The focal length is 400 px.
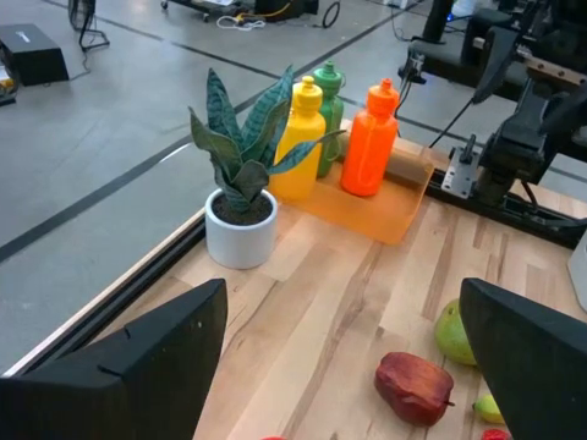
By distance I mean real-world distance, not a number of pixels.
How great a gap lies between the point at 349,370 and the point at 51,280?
4.762 feet

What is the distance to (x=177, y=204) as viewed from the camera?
1924mm

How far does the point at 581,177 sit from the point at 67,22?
13.667 feet

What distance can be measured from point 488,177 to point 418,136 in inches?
84.87

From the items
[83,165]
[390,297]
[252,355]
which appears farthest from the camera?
[83,165]

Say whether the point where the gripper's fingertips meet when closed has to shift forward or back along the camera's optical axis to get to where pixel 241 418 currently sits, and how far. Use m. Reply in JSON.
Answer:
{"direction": "forward", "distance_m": 0.284}

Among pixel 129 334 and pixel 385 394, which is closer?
pixel 129 334

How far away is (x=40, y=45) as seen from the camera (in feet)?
8.60

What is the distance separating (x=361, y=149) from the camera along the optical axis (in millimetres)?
638

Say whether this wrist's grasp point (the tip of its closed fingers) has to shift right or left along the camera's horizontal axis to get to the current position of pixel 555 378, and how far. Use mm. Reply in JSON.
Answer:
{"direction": "right", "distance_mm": 32}

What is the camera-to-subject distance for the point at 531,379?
0.07 meters

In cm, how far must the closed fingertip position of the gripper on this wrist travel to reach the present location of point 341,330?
39.4

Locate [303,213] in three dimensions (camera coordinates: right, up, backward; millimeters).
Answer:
(18, 11, -647)

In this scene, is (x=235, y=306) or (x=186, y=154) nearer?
(x=235, y=306)

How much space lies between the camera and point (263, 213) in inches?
20.75

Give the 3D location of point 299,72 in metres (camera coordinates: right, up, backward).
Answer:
(0.050, 1.252, -3.373)

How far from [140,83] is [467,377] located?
9.797 ft

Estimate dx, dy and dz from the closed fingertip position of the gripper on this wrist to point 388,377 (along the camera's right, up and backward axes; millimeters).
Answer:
(81, -139, -286)

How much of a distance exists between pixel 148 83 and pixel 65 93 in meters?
0.54

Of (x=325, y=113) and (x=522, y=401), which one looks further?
(x=325, y=113)

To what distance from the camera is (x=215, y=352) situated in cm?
9.8

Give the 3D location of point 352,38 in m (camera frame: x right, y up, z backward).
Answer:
(0.644, 1.961, -4.254)

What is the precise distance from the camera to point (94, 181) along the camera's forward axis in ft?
6.54

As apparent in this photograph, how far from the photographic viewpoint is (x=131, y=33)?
3.61 meters

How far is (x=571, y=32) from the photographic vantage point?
0.35m

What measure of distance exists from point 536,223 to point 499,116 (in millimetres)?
2820

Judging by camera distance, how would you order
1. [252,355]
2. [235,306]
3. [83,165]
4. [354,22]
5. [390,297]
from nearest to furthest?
[252,355], [235,306], [390,297], [83,165], [354,22]
